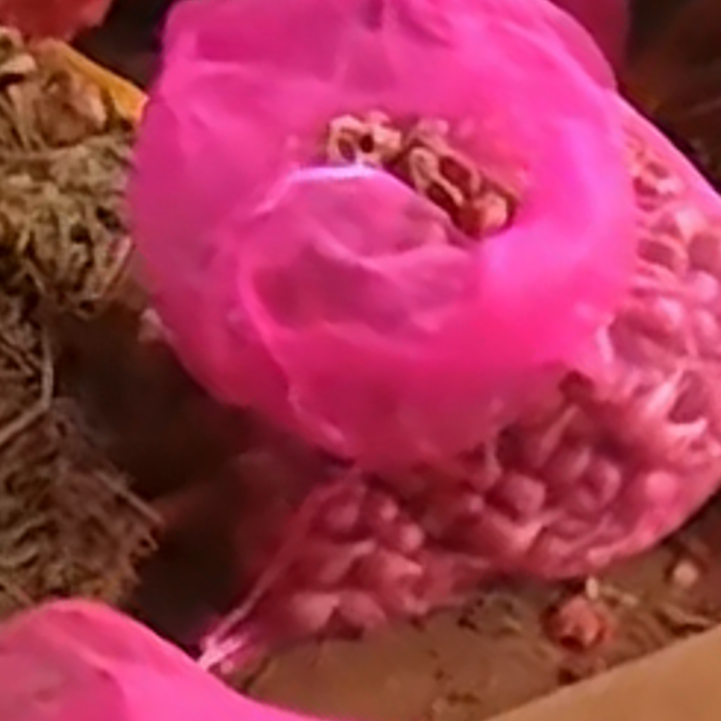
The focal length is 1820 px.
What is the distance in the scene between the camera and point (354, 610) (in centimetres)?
110.7

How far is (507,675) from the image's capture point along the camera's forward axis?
109.9cm

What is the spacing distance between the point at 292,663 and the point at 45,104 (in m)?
0.489

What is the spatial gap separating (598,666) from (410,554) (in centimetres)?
13.2

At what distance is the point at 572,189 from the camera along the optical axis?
97.6cm

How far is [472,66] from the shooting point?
3.631ft

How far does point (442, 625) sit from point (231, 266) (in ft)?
0.861

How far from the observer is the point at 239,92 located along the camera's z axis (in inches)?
43.38

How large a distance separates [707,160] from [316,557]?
0.535 meters

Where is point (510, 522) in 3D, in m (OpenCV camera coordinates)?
(0.088, 0.095, 1.066)

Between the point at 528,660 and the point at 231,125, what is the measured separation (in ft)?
1.220

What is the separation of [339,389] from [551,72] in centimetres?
23.4

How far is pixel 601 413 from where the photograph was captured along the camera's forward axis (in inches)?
40.33

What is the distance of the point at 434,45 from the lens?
111.1 centimetres

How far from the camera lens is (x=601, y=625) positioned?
110.1cm

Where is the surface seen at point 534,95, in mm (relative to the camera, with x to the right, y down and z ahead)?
(105, -160, 1089)

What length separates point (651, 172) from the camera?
1.125 meters

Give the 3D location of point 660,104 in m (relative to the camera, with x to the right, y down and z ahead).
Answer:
(0.243, -0.207, 1.459)
